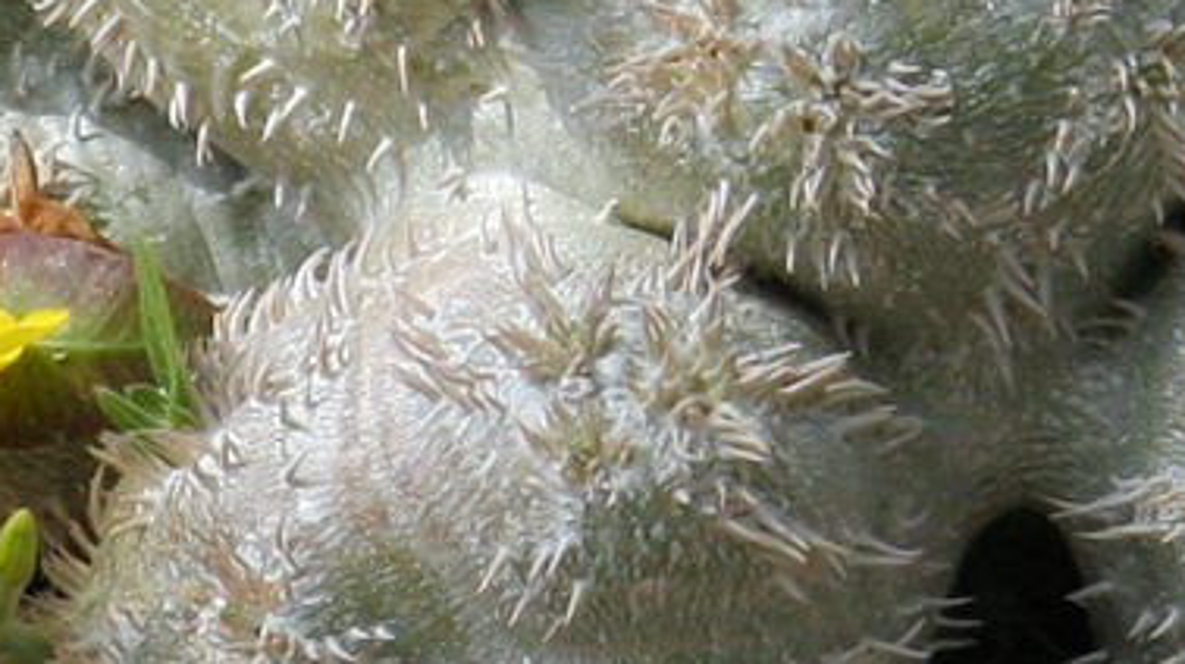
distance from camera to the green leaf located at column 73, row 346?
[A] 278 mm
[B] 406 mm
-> [B] 406 mm
